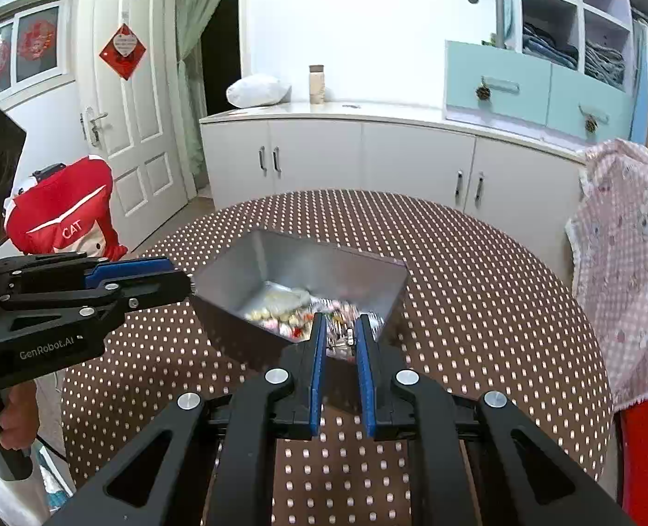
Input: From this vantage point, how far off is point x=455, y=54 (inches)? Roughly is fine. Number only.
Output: 26
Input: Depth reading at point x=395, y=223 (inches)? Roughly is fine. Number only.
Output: 15
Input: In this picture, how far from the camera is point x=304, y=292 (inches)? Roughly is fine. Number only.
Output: 10
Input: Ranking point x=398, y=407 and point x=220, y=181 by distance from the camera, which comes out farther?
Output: point x=220, y=181
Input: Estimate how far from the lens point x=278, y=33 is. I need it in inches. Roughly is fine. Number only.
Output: 45
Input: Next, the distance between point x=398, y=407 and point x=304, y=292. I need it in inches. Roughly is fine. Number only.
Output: 8
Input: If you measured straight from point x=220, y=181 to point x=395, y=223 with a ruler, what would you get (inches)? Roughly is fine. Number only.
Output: 43
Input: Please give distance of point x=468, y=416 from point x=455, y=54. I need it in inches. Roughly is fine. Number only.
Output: 39
